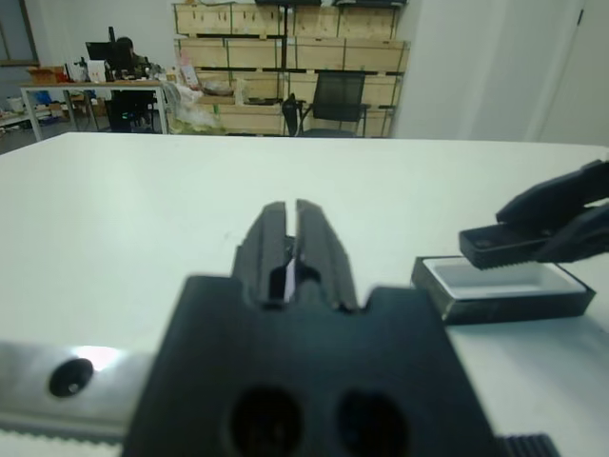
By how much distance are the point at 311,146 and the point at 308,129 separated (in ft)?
5.86

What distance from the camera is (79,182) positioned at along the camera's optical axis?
404 mm

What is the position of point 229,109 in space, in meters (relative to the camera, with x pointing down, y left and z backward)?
(-1.086, 0.522, -2.521)

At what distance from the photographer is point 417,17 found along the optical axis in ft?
6.64

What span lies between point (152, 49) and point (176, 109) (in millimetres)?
1598

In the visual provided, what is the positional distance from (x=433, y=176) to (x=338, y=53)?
94.45 inches

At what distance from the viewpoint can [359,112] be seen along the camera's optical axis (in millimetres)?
2207

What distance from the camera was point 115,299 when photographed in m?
0.20

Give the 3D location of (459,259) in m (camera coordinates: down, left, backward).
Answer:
(0.022, -0.130, -0.213)

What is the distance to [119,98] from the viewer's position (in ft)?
10.36

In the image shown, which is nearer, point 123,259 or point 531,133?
point 123,259

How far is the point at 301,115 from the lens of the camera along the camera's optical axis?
2.24 meters

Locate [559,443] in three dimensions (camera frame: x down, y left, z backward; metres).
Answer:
(0.099, -0.126, -0.122)

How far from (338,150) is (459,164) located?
222 millimetres

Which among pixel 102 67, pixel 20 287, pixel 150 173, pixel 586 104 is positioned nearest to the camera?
pixel 20 287

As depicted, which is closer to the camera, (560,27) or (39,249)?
(39,249)

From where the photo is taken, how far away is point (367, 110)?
8.155 ft

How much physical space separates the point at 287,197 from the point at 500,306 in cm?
25.0

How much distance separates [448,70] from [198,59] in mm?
2153

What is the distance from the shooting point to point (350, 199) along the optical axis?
0.36 m

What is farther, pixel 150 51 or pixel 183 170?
pixel 150 51

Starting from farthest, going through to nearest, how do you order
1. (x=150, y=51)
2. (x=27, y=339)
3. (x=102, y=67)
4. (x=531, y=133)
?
(x=150, y=51) → (x=102, y=67) → (x=531, y=133) → (x=27, y=339)

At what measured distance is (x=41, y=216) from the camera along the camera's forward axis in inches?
12.34
